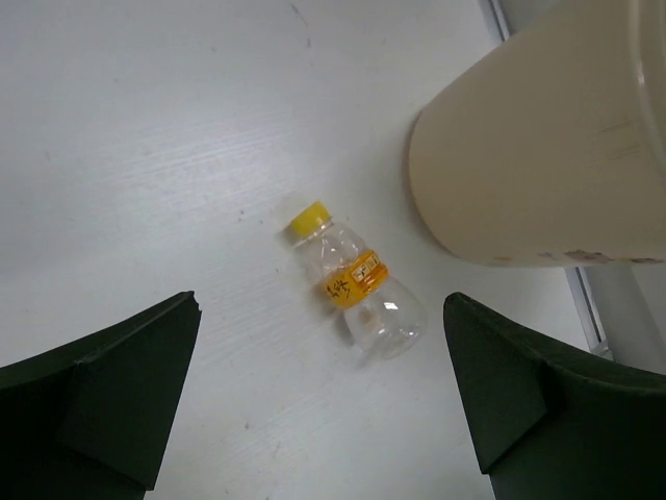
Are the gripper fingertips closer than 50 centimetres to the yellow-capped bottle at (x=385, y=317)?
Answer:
Yes.
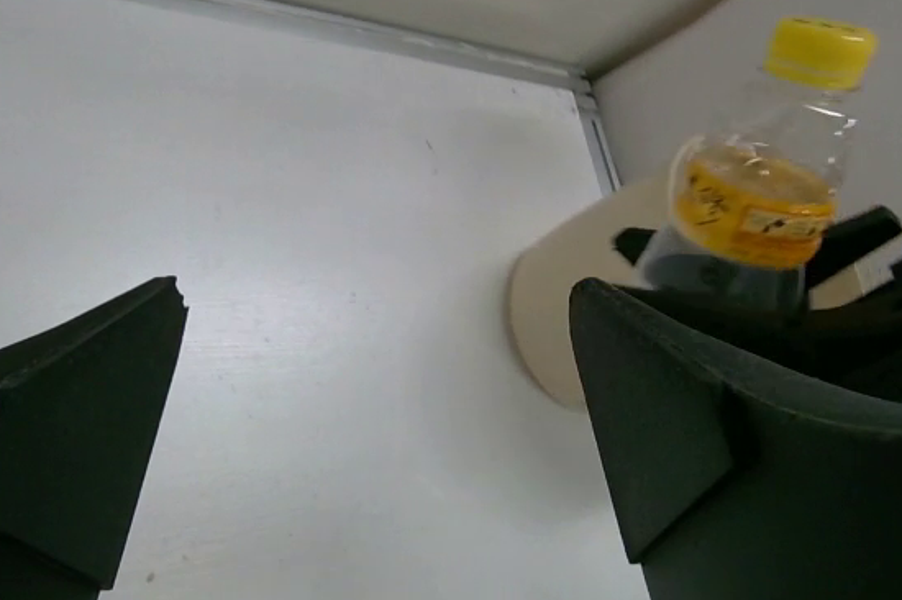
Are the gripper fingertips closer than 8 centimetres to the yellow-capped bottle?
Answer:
No.
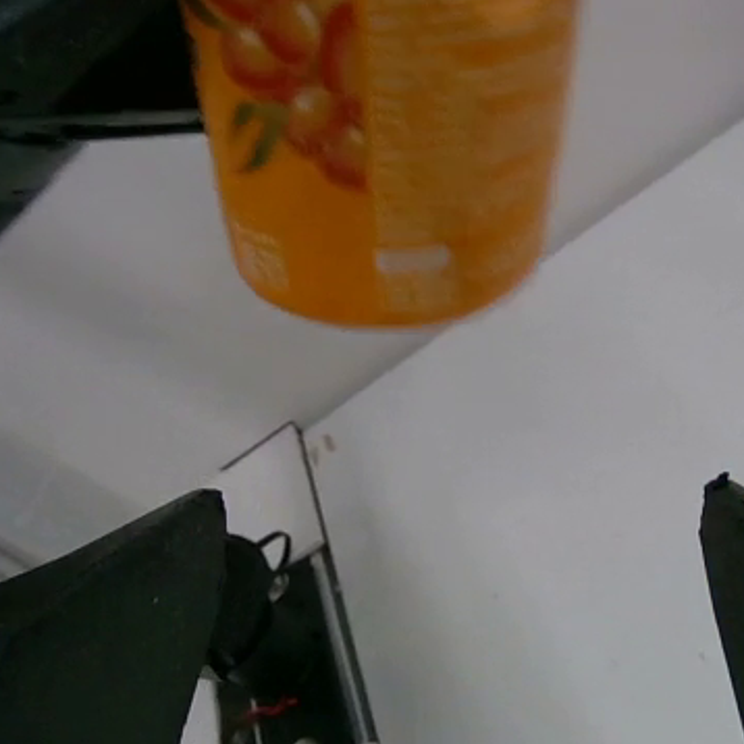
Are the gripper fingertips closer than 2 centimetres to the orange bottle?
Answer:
No.
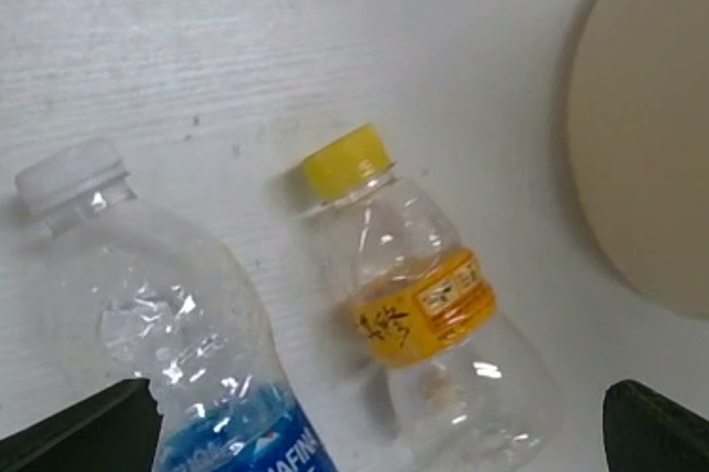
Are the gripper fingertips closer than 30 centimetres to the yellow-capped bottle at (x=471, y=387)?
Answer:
Yes.
